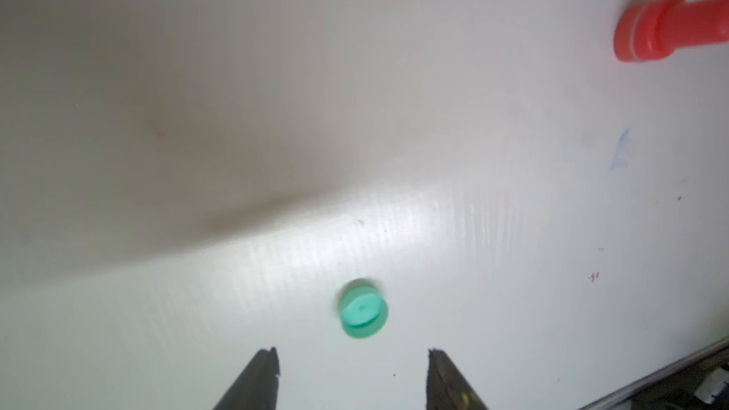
After going 2.1cm forward, am I still short of the green cap?
A. No
B. Yes
Answer: B
How far sideways must you move the gripper to be aligned with the green cap?
Answer: 0.6cm to the right
